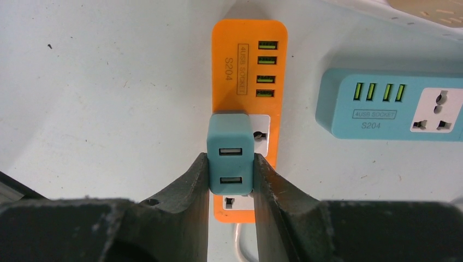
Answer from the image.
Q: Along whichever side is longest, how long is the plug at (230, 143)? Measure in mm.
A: 50
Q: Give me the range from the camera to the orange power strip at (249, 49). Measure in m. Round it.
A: 0.15
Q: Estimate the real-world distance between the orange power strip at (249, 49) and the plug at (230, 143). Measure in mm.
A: 65
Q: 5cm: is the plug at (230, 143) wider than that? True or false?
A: false
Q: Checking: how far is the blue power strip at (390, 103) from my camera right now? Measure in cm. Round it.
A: 17
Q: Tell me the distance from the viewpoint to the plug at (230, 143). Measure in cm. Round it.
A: 12
